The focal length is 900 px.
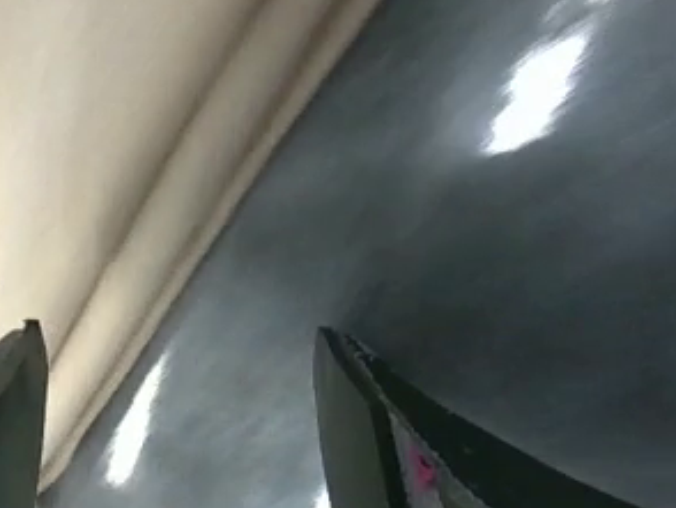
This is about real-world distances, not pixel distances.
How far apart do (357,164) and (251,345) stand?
4.4 cm

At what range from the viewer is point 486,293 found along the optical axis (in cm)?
13.6

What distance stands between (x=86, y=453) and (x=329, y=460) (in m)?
0.092

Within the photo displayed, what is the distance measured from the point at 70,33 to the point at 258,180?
5.0 cm

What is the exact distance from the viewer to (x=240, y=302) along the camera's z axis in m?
0.165

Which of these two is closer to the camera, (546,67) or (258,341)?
(546,67)

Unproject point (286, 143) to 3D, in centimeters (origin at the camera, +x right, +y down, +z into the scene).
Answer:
(-0.9, -1.8, 14.9)

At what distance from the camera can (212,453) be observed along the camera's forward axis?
182 mm

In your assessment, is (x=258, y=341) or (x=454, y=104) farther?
(x=258, y=341)

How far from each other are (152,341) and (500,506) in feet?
0.373

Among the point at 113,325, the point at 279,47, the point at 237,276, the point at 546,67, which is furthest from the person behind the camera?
the point at 113,325

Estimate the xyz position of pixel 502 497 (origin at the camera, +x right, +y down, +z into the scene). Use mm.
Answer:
(14, 22, 84)

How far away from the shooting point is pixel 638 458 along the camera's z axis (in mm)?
131

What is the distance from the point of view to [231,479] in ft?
0.592

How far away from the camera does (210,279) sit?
16.8 centimetres

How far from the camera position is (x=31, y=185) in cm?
18.8

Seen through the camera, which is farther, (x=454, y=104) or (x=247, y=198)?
(x=247, y=198)

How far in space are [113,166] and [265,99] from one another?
0.039 metres

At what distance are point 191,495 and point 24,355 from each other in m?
0.074

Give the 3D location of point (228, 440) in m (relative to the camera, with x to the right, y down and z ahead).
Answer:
(-0.022, 0.037, 0.178)

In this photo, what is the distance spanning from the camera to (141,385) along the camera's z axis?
0.189 meters

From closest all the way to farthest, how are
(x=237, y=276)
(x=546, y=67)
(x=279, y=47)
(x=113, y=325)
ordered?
1. (x=546, y=67)
2. (x=279, y=47)
3. (x=237, y=276)
4. (x=113, y=325)

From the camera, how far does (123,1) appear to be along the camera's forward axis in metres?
0.157
